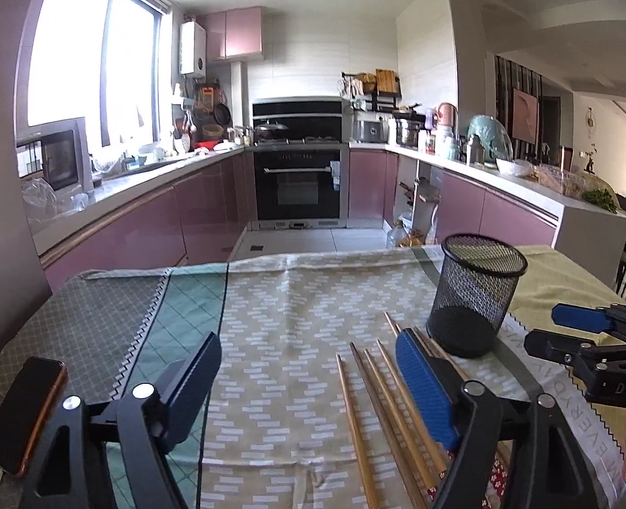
The image puts the point at (331, 140) at a depth of 2.4 metres.
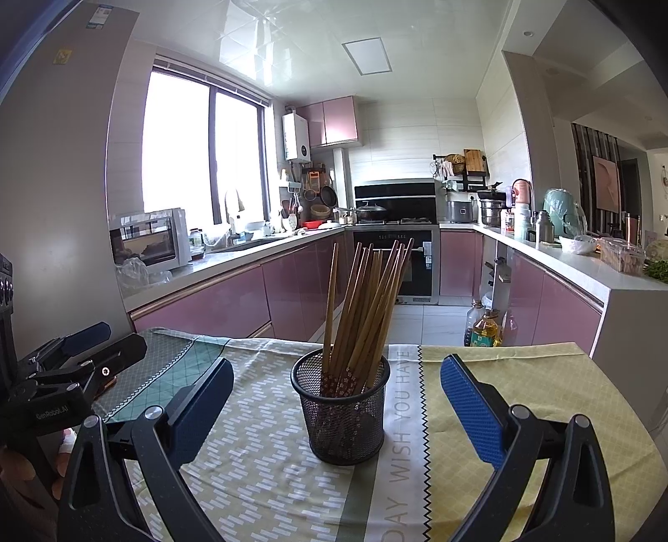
The image puts the point at (506, 363) at a depth of 0.3 metres.
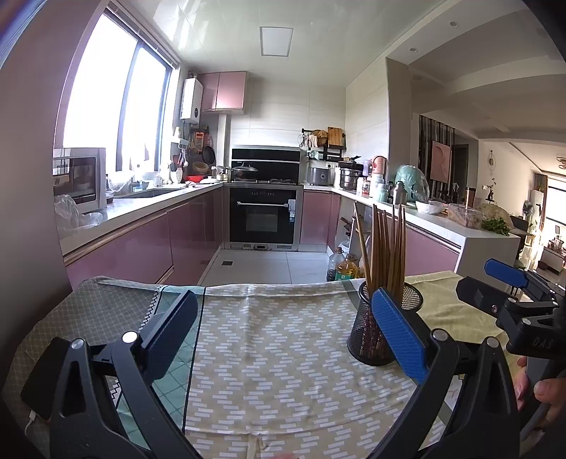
The image puts the point at (128, 79) at a depth of 1.1 metres.
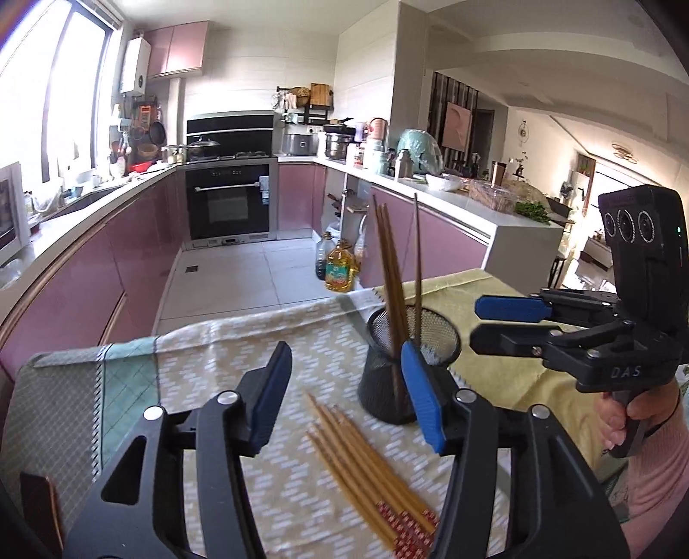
The image puts the point at (316, 99) at a depth of 2.3 metres.
